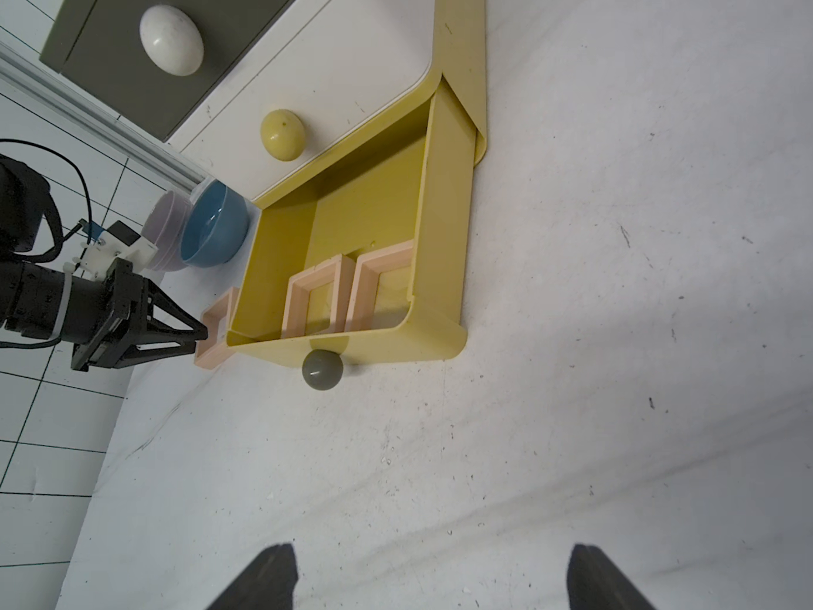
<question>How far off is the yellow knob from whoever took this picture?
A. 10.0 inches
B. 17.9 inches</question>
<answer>A</answer>
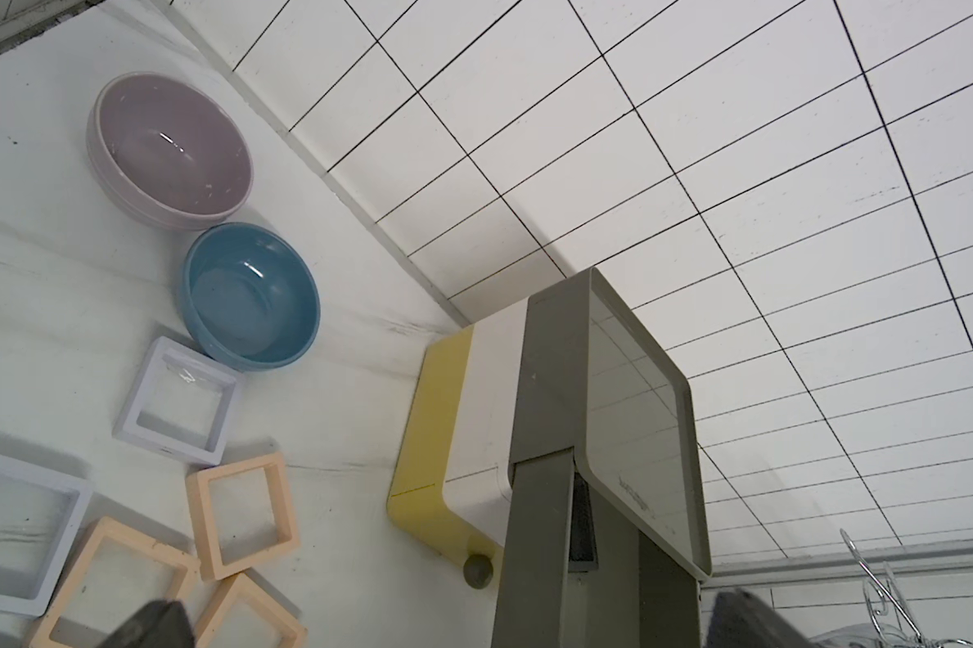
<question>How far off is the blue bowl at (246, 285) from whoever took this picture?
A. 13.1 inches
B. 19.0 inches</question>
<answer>B</answer>
